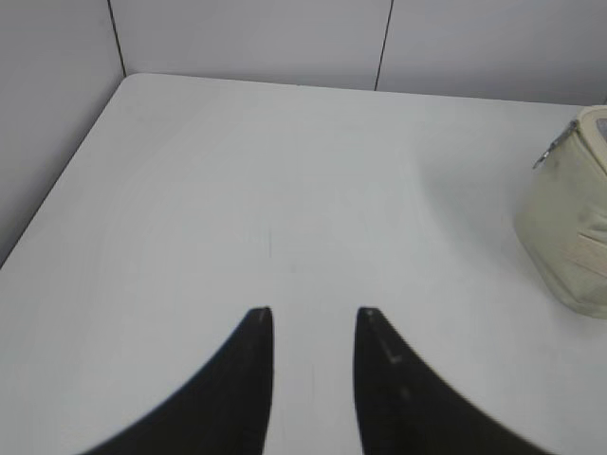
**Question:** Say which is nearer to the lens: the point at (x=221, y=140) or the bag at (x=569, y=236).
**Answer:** the bag at (x=569, y=236)

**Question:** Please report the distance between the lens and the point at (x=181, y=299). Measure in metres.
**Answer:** 0.39 m

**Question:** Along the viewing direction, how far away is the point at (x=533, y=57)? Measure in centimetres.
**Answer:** 69 cm

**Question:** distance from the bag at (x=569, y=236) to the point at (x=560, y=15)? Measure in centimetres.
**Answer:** 40 cm

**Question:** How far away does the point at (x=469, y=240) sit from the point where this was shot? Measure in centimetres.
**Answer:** 47 cm

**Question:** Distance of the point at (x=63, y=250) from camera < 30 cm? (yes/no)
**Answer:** no

